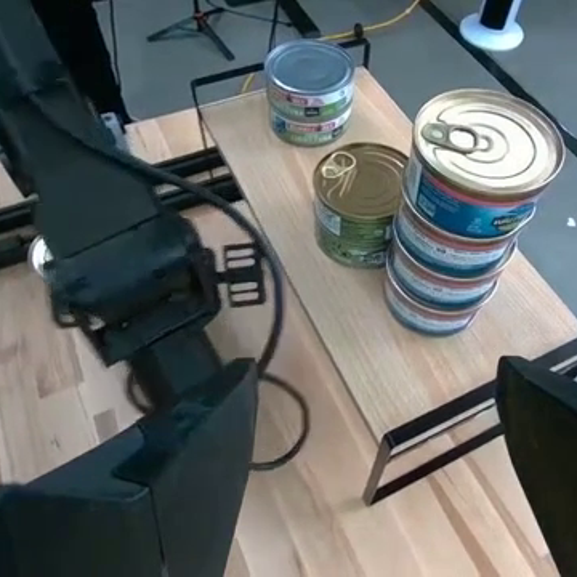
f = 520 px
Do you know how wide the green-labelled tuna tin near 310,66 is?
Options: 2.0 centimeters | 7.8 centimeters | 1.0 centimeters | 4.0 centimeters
7.8 centimeters
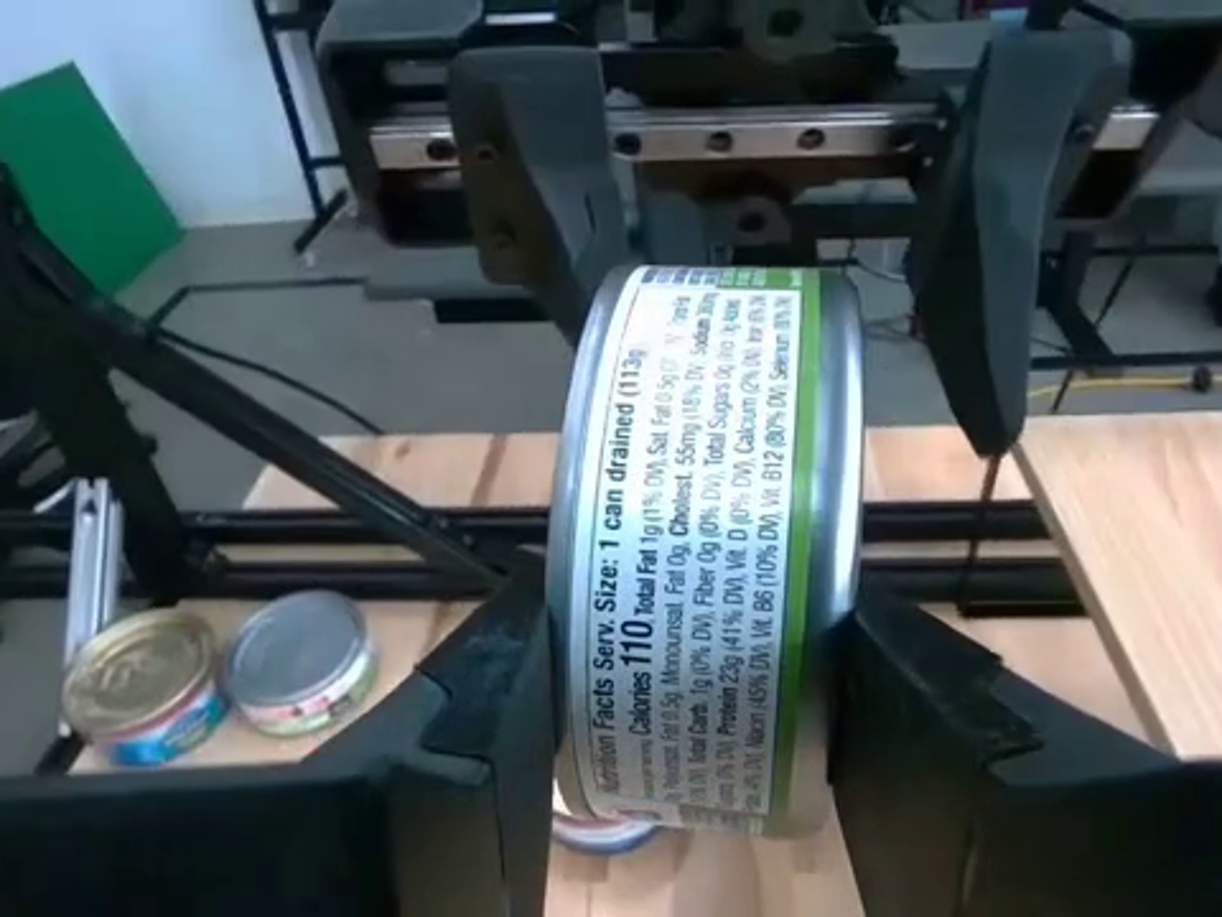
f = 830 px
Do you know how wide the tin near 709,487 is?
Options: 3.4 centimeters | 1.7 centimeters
3.4 centimeters
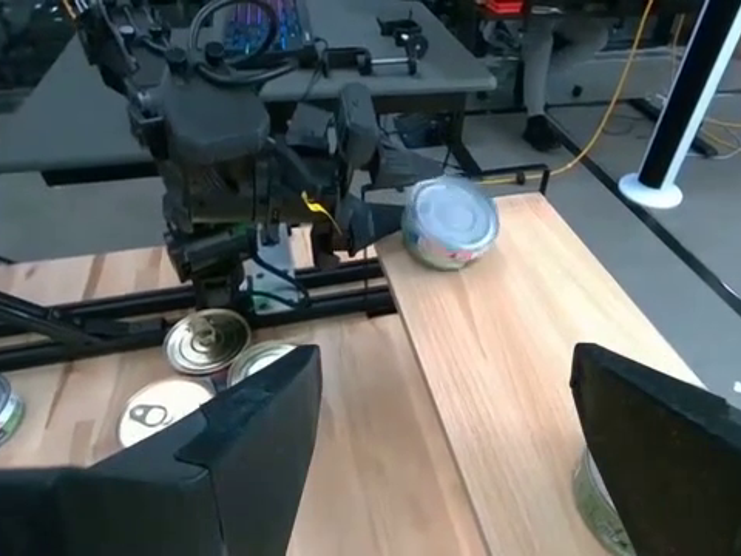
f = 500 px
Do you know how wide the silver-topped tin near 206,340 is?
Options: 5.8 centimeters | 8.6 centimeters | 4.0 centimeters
8.6 centimeters
